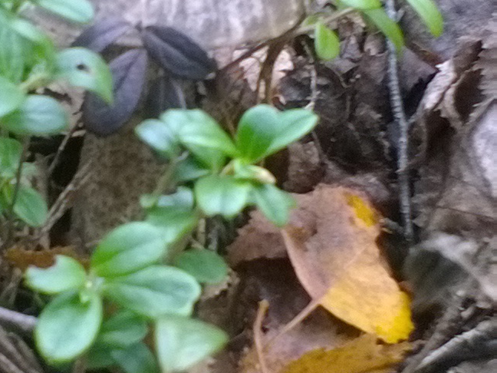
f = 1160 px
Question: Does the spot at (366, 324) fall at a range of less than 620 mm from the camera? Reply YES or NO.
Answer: YES.

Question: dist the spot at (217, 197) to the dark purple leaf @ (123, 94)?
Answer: 45 mm.

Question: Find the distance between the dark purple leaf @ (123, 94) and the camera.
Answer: 234 mm.

